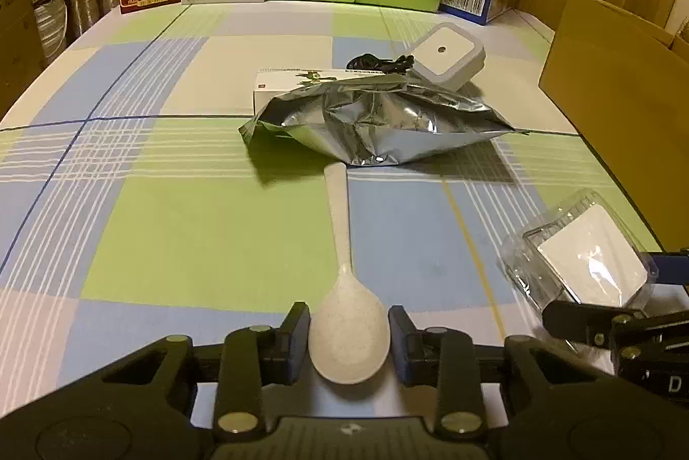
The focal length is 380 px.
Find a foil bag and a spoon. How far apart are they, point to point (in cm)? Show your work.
Foil bag: pixel (379, 126), depth ≈ 24.0 cm
Spoon: pixel (346, 305), depth ≈ 16.1 cm
Gap in the image plane ≈ 9.9 cm
Depth gap = 24.0 - 16.1 = 7.9 cm
Straight-line distance = √(gap in the image plane² + depth gap²) = √(9.9² + 7.9²) = 12.7 cm
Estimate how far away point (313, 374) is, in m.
0.15
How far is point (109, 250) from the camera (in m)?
0.18
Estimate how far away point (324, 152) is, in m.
0.24
